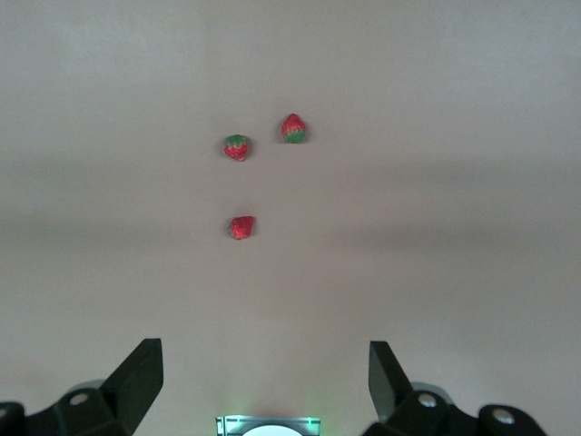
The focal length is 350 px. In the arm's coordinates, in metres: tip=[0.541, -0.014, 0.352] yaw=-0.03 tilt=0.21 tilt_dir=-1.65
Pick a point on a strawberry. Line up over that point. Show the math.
Strawberry: at (293, 129)
Spot straight below the gripper: (284, 180)
Offset right in the picture ≈ 0.013 m
Offset up in the picture ≈ 0.073 m
Picture right, in the arm's axes = (cos(yaw), sin(yaw)) = (cos(-0.03), sin(-0.03)) = (1.000, -0.030)
Picture up, in the arm's axes = (-sin(yaw), cos(yaw)) = (0.030, 1.000)
Move = offset right × picture right + offset up × picture up = 0.013 × (1.000, -0.030) + 0.073 × (0.030, 1.000) = (0.015, 0.073) m
Target = tip + move = (0.541, -0.014) + (0.015, 0.073) = (0.556, 0.059) m
Distance to move = √(0.015² + 0.073²) = 0.075 m
Already lined up (within 0.02 m)? 0.075 ≥ 0.02, so no
